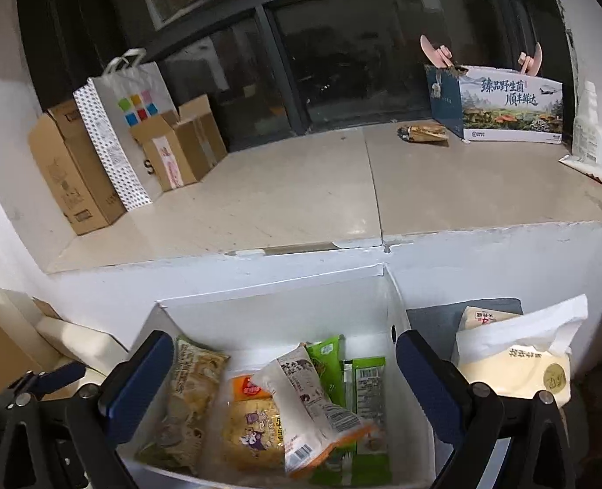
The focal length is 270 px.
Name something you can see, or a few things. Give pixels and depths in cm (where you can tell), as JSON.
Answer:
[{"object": "white printed snack bag", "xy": [309, 404], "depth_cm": 21.2}, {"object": "brownish bag", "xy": [191, 395], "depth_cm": 26.2}, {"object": "gift box", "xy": [506, 106]}, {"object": "tissue pack", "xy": [515, 369]}, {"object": "bread pack", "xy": [252, 430], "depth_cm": 22.6}]

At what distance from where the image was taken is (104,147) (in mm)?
544

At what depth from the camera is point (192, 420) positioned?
246mm

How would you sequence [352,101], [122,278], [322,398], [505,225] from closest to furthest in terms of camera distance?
[322,398] < [505,225] < [122,278] < [352,101]

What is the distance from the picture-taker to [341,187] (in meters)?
0.411

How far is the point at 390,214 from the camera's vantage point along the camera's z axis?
12.49 inches

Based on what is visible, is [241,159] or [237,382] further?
[241,159]

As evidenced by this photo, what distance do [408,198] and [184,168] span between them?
54.6cm

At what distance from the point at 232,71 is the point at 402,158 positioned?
0.586 meters

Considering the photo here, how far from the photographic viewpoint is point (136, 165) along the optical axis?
59.3 centimetres

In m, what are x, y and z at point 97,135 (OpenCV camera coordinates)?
(-0.533, -0.301, 0.520)

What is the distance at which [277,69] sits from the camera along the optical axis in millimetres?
645

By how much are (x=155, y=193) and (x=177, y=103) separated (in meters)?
0.357

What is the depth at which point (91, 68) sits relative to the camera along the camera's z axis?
64.5cm

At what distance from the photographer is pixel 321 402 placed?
21.4 cm

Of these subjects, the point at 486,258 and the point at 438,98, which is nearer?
the point at 486,258

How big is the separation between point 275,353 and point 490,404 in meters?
0.311

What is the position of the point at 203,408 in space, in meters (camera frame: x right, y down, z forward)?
(-0.117, 0.201, 0.270)
